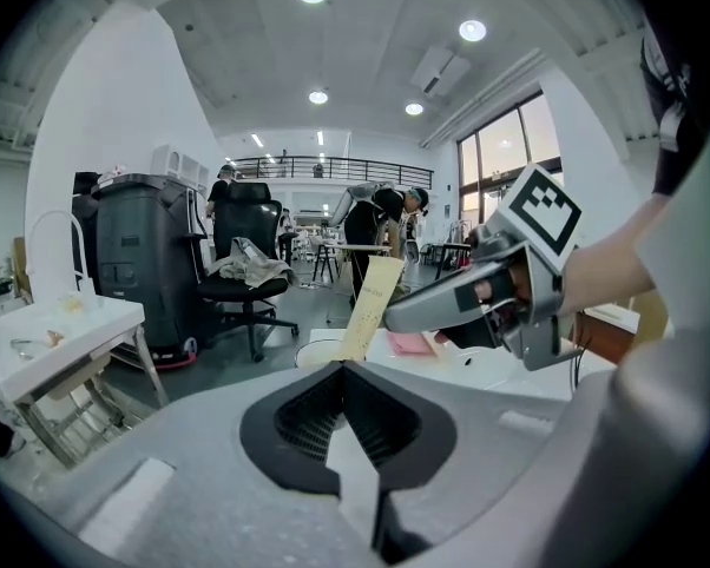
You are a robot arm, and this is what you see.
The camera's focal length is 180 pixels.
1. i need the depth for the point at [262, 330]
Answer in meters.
approx. 1.26 m
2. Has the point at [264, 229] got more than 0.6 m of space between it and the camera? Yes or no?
yes
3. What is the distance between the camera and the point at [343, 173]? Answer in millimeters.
approx. 5468 mm
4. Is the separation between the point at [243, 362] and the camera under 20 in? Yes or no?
no
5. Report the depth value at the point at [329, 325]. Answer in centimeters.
approx. 148 cm
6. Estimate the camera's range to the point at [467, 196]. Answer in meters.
approx. 4.85 m
